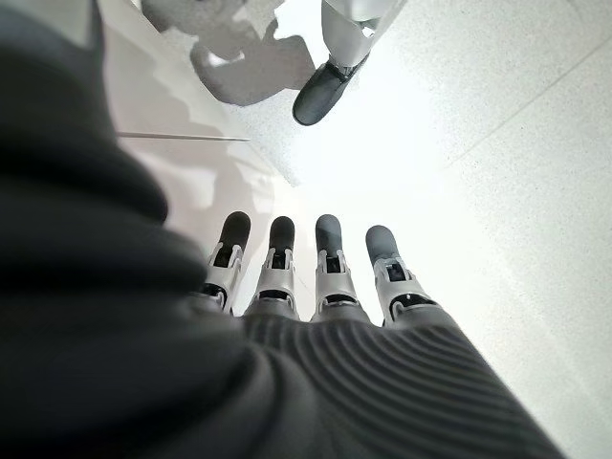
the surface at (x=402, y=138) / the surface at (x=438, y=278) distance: 32.1 centimetres.
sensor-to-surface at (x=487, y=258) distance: 61.0 centimetres.
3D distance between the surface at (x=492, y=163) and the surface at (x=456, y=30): 24.8 centimetres.
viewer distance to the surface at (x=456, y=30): 48.4 centimetres.
